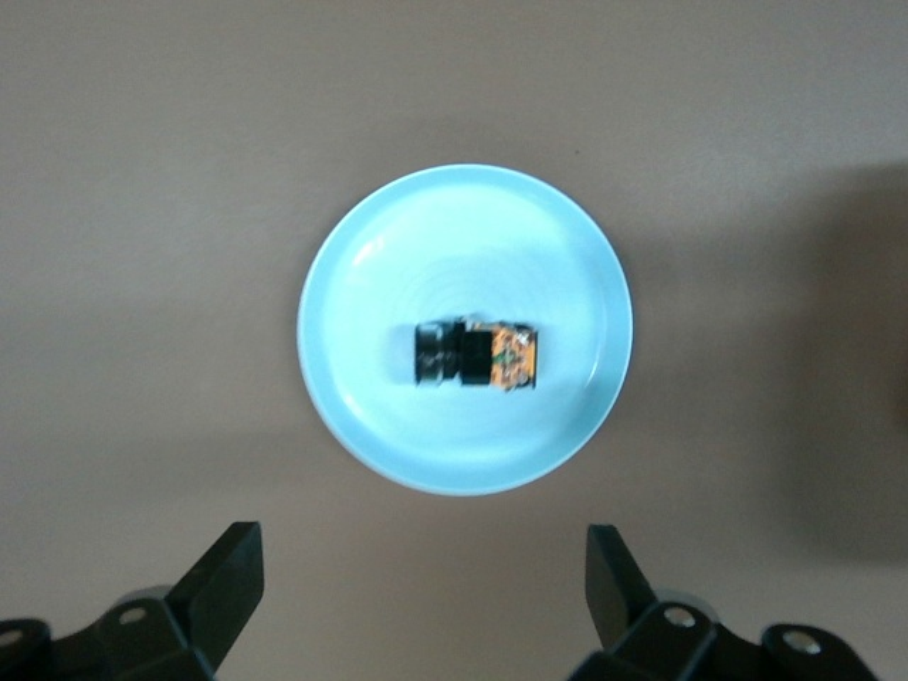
Planning a pinch grasp: is the light blue plate narrower than the 100 millimetres finger gap? Return a boolean.

False

For this image, determine the depth of the light blue plate. Don't use digits.

Three hundred thirteen millimetres

Compute the depth of the orange switch in camera coordinates. Don't use digits.

Two hundred ninety-six millimetres

